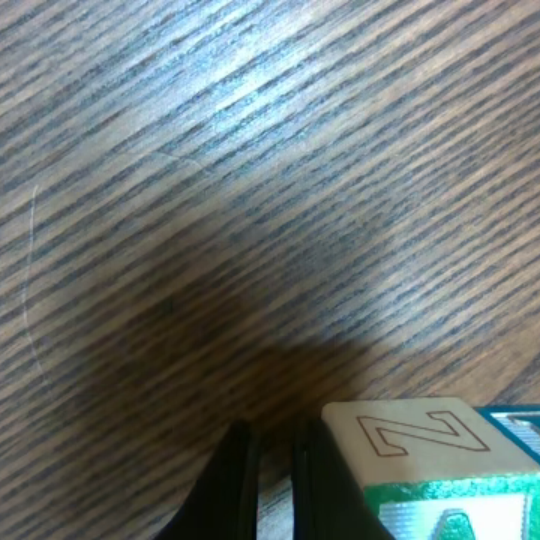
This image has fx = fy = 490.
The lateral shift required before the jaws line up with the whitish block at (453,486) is 2.8 cm to the right.
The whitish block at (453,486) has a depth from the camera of 7.1 cm.
